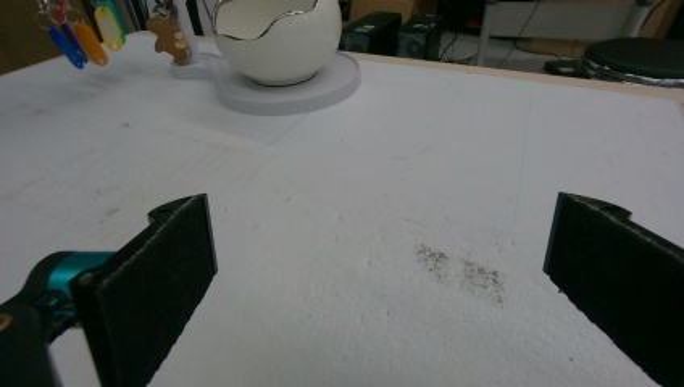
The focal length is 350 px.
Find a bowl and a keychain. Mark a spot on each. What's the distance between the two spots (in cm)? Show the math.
Bowl: at (278, 36), depth ~ 31.8 cm
Keychain: at (162, 23), depth ~ 41.3 cm
Offset in the image plane ~ 16.6 cm
Depth offset = 41.3 - 31.8 = 9.5 cm
Straight-line distance = sqrt(offset in the image plane**2 + depth offset**2) = sqrt(16.6**2 + 9.5**2) = 19.1 cm
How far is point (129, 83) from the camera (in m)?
0.445
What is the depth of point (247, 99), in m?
0.357
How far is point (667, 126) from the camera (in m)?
0.305
